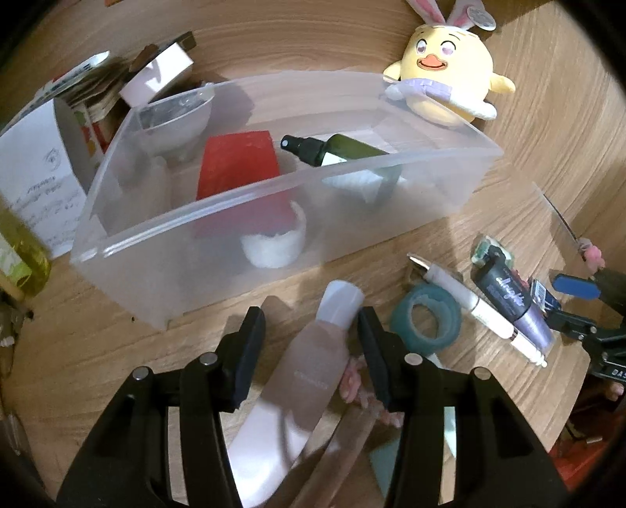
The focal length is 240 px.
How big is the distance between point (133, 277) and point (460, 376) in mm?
127

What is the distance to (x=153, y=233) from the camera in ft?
0.219

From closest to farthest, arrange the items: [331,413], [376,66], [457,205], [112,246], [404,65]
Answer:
[112,246] → [331,413] → [457,205] → [404,65] → [376,66]

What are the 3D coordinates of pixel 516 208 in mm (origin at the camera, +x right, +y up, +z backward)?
(245, 54, -208)

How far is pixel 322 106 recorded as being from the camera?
21.4cm

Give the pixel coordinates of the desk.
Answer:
[528,129]

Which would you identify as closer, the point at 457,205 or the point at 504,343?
the point at 504,343

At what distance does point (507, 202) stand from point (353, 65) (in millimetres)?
297

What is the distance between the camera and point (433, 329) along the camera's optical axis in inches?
5.04

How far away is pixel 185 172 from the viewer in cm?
19.8

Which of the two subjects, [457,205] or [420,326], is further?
[457,205]

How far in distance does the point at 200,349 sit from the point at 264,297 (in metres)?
0.049

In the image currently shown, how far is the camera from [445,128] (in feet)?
0.555

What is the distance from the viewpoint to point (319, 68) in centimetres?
27.5

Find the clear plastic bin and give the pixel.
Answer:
[273, 219]

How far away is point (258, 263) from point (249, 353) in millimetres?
48

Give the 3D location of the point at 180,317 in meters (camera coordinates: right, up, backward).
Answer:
(-0.078, -0.038, -0.124)

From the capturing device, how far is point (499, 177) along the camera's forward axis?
0.243 m

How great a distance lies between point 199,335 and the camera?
0.120 meters

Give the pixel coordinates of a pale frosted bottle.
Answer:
(313, 371)
